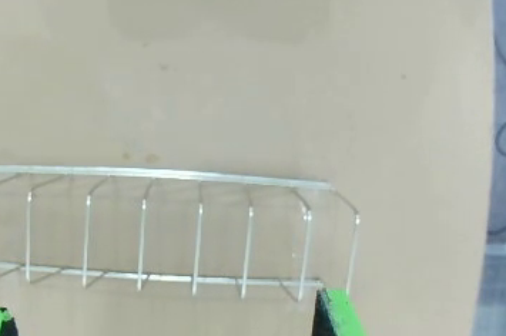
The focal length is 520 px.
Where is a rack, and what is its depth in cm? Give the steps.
Location: (217, 198)
Endpoints: (143, 289), (152, 168)
Span in the image = √((152 - 143)² + (289 - 168)²) = 121 px
Actual span ≈ 10.7 cm
Depth = focal length · actual span / span in the image = 520 · 10.7 / 121 = 46.0 cm
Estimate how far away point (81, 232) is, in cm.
45.0
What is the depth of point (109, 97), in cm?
44.0
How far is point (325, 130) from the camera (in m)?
0.433
